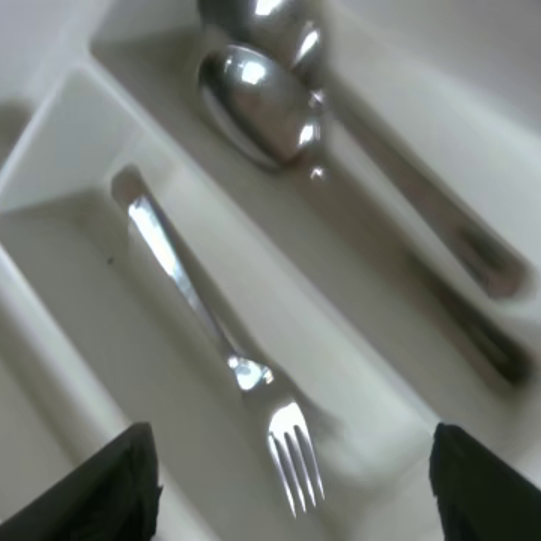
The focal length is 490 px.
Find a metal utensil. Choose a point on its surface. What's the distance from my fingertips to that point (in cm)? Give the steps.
Where the fingertips would meet: pixel (290, 447), depth ≈ 9.5 cm
Metal utensil: pixel (271, 392), depth ≈ 23.8 cm
Forward = object depth - fingertip depth = 23.8 - 9.5 = 14.3 cm
Right of the fingertips ≈ -1.0 cm
Down from the fingertips ≈ 2.6 cm
Distance = √(forward² + right² + down²) = √(14.3² + (-1.0)² + 2.6²) = 14.6 cm
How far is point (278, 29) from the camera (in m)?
0.229
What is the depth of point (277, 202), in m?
0.228
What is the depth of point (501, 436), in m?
0.191
